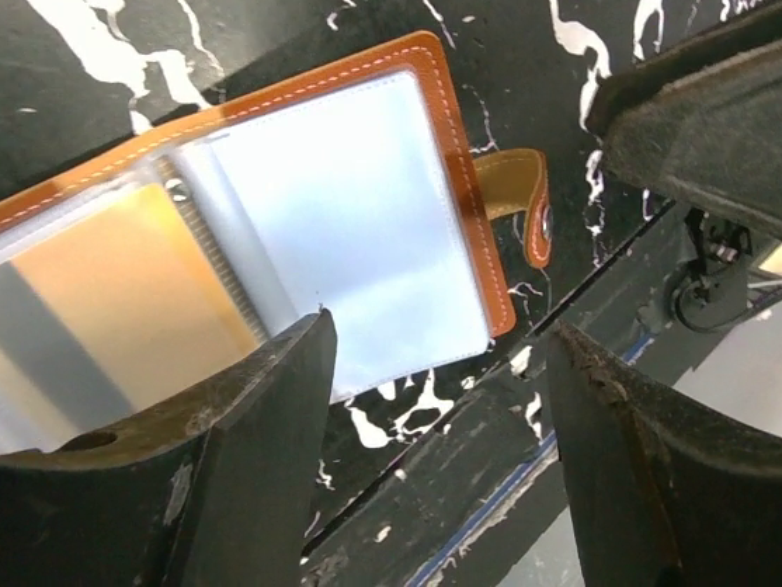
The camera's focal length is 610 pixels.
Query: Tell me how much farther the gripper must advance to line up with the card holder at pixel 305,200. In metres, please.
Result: 0.033 metres
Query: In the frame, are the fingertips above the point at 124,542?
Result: yes
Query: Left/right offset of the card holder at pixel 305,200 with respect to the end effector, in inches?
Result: 1.4 inches to the left
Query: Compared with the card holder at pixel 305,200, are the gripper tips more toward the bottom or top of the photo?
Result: bottom
